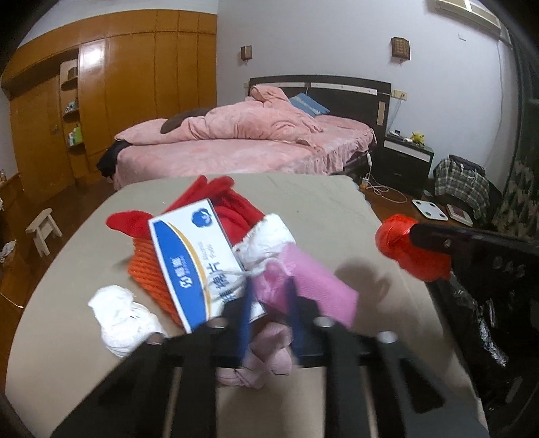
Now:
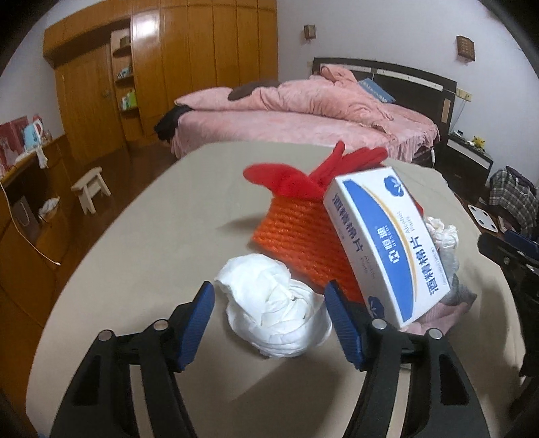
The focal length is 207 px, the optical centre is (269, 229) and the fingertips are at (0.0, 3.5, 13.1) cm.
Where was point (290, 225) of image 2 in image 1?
[147, 259]
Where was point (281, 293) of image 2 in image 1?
[124, 313]
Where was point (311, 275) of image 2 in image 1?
[157, 299]
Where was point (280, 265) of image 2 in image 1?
[127, 292]
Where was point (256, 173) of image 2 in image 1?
[114, 220]
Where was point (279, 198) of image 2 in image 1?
[136, 239]
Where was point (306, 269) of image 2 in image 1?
[155, 294]
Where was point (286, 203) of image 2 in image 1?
[139, 242]
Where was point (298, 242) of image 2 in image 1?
[151, 273]
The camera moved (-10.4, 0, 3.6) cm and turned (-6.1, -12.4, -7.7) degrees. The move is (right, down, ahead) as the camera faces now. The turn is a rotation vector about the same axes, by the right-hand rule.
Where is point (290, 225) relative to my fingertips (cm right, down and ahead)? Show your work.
Match in image 1: (147, 259)
Lens distortion: too large to triangulate
Estimated depth: about 17.6 cm
Right of the camera = (x - centre x) * depth / focal length = (290 - 269) * 17.6 / 207 = 1.8 cm
Down from the camera = (y - centre y) * depth / focal length = (225 - 229) * 17.6 / 207 = -0.3 cm
From the fingertips = (right, down, depth) - fingertips = (1.8, -0.3, 17.6) - (0.0, 3.5, 13.1) = (1.8, -3.8, 4.5) cm
If I closed now, would that point be between the fingertips? no
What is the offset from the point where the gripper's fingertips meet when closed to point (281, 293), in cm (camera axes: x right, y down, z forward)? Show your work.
Match in image 1: (124, 313)
Lens distortion: too large to triangulate
Estimated depth: about 12.3 cm
Right of the camera = (x - centre x) * depth / focal length = (281 - 269) * 12.3 / 207 = 0.7 cm
Down from the camera = (y - centre y) * depth / focal length = (293 - 229) * 12.3 / 207 = 3.8 cm
From the fingertips = (right, down, depth) - fingertips = (0.7, 3.8, 12.3) - (0.0, 3.5, 13.1) = (0.7, 0.3, -0.8) cm
If I closed now, would that point be between the fingertips? yes
